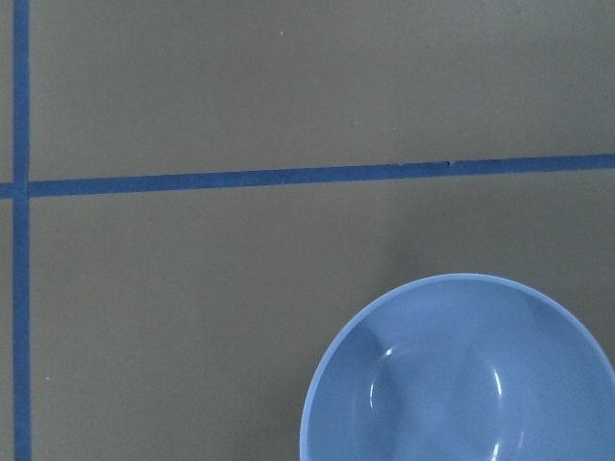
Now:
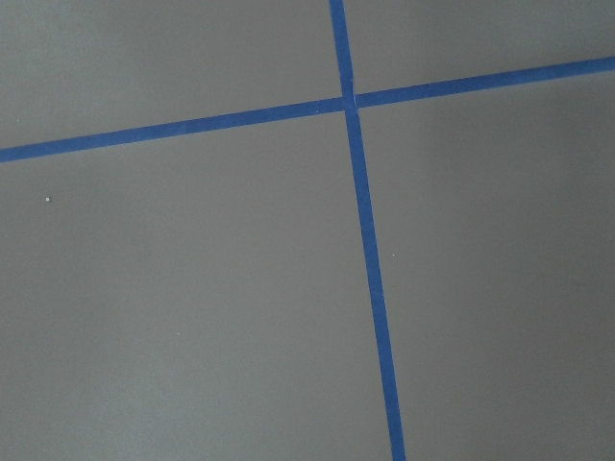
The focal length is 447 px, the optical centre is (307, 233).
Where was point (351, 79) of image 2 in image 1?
[24, 163]
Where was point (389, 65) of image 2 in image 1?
[71, 152]
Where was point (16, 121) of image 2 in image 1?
out of view
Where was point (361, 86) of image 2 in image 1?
[35, 174]
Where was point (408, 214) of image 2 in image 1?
[74, 329]
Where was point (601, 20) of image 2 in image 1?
[314, 127]
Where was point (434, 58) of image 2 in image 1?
[124, 149]
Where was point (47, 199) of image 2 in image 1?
out of view
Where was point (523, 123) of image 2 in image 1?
[219, 232]
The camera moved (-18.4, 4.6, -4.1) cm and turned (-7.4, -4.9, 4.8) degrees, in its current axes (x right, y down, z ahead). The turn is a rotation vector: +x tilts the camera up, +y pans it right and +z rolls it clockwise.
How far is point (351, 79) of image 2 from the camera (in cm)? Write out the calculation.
In image 1: (24, 163)
Lens distortion: small
Corrected for the turn = (24, 163) rotated by (7.4, 4.9, -4.8) degrees = (62, 129)
Shift in x = 62 − 351 = -289 px
Pixels from centre = 62 − 307 = -245 px
Depth = (focal length × move right − pixels from centre × move ahead) / shift = (447 × (-18.4) − (-245) × (-4.1)) / (-289) = (-8224.8 − 1004.5) / (-289) = -9229.3 / (-289) = 31.9 cm
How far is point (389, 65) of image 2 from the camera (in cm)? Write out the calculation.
In image 1: (71, 152)
Lens distortion: small
Corrected for the turn = (71, 152) rotated by (7.4, 4.9, -4.8) degrees = (104, 114)
Shift in x = 104 − 389 = -285 px
Pixels from centre = 104 − 307 = -203 px
Depth = (focal length × move right − pixels from centre × move ahead) / shift = (447 × (-18.4) − (-203) × (-4.1)) / (-285) = (-8224.8 − 832.3) / (-285) = -9057.1 / (-285) = 31.8 cm
